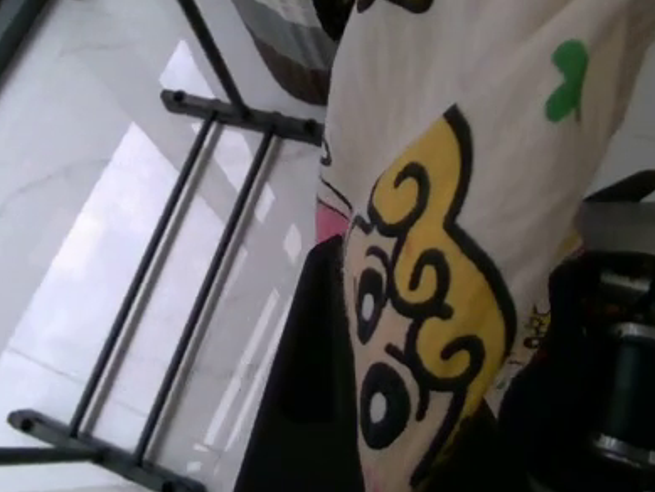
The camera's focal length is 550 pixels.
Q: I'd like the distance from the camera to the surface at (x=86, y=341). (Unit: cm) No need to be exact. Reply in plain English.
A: The surface at (x=86, y=341) sits 104 cm from the camera.
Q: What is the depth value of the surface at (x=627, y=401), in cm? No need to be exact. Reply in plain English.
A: The surface at (x=627, y=401) has a depth from the camera of 73 cm.
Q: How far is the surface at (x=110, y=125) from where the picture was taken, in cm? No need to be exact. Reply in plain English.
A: From the viewpoint of this photo, the surface at (x=110, y=125) is 123 cm away.
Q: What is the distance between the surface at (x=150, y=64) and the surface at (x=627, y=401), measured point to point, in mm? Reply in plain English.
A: The real-world distance between the surface at (x=150, y=64) and the surface at (x=627, y=401) is approximately 1165 mm.
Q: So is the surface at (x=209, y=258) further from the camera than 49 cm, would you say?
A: yep
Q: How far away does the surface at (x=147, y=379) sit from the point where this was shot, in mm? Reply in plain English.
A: From the viewpoint of this photo, the surface at (x=147, y=379) is 1004 mm away.
